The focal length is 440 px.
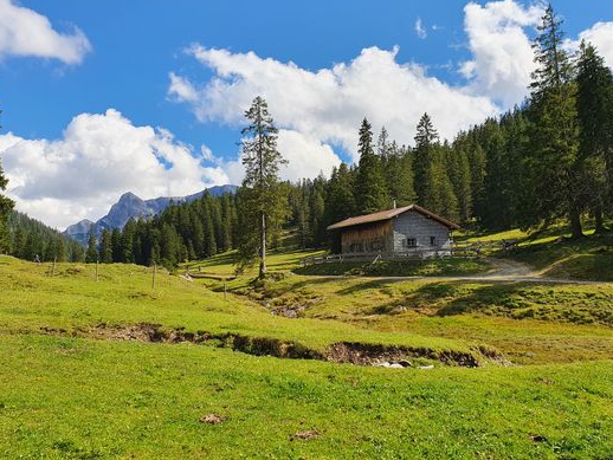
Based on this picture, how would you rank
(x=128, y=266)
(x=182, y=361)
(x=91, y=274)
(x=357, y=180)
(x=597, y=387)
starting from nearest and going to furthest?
1. (x=597, y=387)
2. (x=182, y=361)
3. (x=91, y=274)
4. (x=128, y=266)
5. (x=357, y=180)

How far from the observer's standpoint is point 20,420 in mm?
11379

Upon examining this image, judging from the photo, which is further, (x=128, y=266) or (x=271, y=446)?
(x=128, y=266)

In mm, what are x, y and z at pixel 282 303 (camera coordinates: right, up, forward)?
(-2387, -7274, 43161)

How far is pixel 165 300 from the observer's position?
1255 inches

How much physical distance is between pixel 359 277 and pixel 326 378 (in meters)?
35.0

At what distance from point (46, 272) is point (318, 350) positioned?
30.1m

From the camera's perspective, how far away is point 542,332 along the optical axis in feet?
89.2

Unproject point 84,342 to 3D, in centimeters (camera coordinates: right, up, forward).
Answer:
(-961, -488, 1906)

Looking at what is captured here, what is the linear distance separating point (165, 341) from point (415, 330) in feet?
55.1

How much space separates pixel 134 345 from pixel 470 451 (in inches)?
578

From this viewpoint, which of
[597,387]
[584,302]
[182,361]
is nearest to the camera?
[597,387]

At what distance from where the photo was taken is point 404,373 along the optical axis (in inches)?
644

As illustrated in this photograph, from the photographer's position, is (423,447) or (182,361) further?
(182,361)

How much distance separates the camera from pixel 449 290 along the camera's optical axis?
37885 millimetres

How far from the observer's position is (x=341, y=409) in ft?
41.8

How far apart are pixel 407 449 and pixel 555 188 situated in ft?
151

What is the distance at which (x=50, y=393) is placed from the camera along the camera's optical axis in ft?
43.8

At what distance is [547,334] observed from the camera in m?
26.8

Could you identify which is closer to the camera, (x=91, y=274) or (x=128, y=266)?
(x=91, y=274)

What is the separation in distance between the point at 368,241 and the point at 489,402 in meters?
47.8

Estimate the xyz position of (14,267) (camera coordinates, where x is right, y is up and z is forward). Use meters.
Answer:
(-25.93, -3.40, 39.38)

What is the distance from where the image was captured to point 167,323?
23.3m
